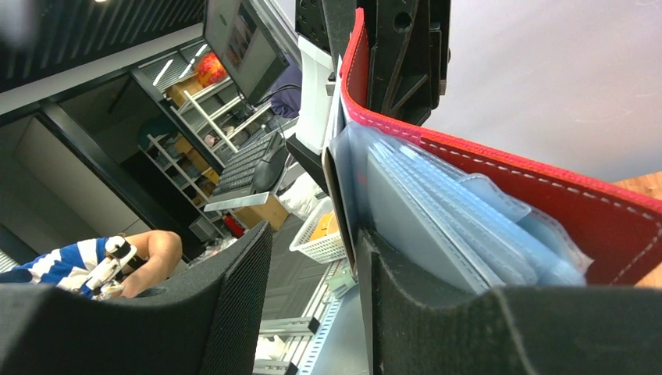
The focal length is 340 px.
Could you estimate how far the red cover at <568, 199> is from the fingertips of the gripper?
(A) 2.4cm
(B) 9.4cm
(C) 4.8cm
B
